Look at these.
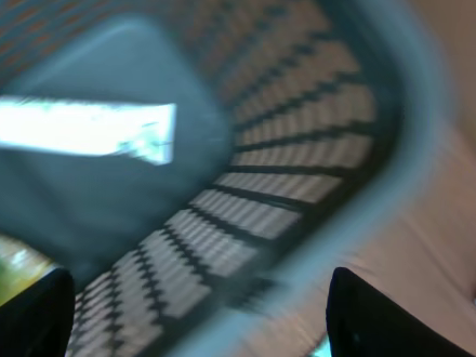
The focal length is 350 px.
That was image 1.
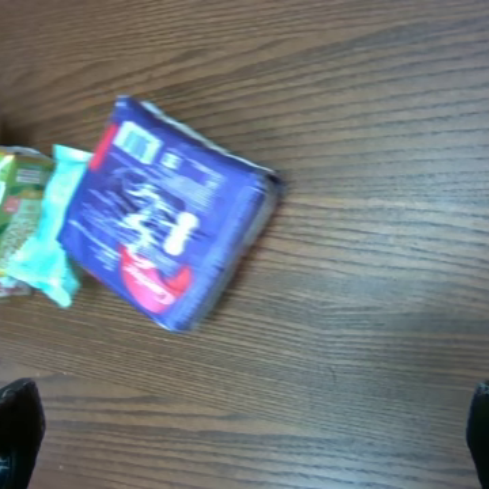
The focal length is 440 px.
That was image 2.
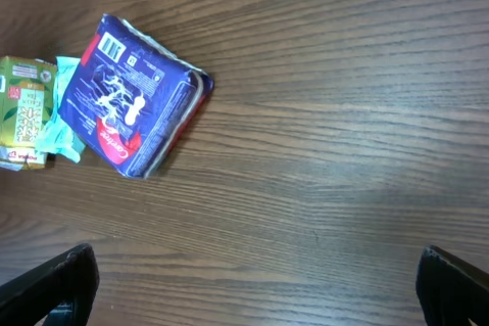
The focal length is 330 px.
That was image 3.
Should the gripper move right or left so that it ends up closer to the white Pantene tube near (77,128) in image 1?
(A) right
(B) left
(B)

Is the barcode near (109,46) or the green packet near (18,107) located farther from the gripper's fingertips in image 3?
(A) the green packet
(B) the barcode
(A)

